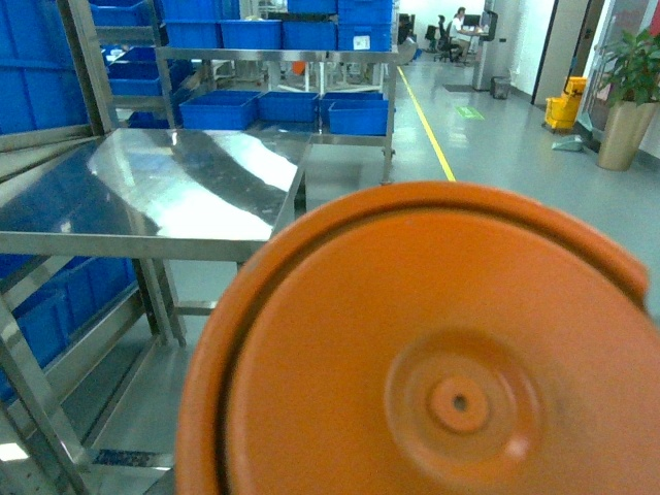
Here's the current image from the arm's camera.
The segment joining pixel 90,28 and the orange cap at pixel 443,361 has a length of 124 cm.
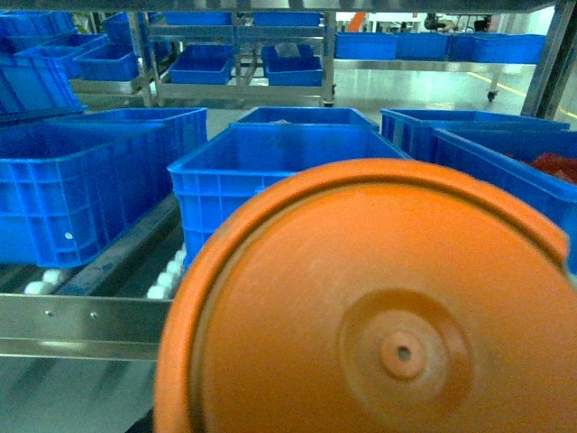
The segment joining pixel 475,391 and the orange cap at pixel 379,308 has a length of 4 cm.
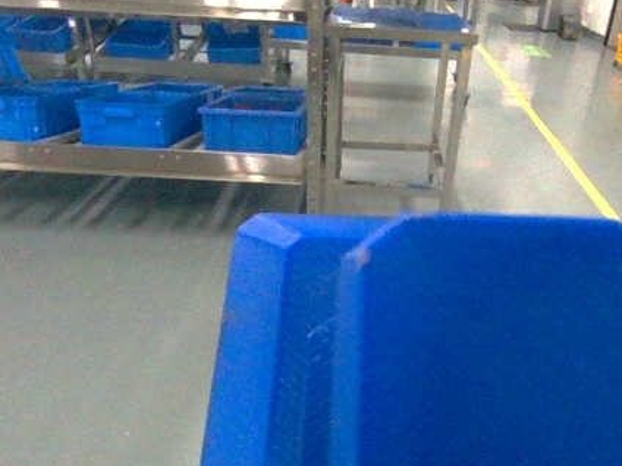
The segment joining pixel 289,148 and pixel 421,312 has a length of 215 cm.
